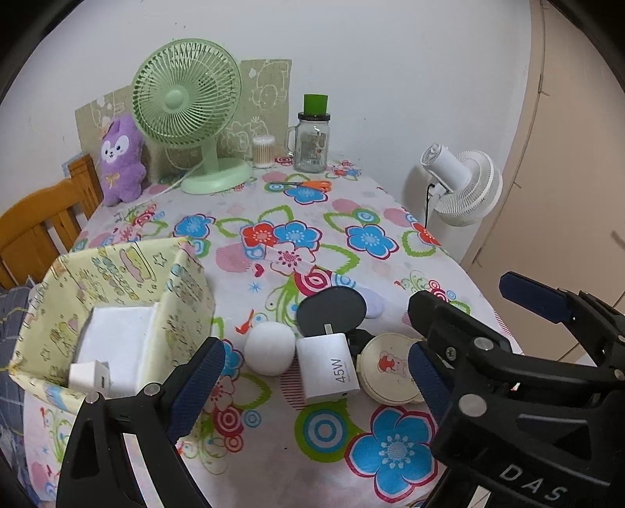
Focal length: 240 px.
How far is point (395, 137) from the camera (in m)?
0.659
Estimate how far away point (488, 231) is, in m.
1.028
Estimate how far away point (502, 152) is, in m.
0.793
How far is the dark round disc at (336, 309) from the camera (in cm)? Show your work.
Actual size: about 7.4 cm
Edge pixels: (295, 313), (367, 307)
Size in the image = sqrt((367 - 295)^2 + (313 - 307)^2) = 72 px
Depth = focal length * actual size / size in the image = 240 * 7.4 / 72 = 24.7 cm
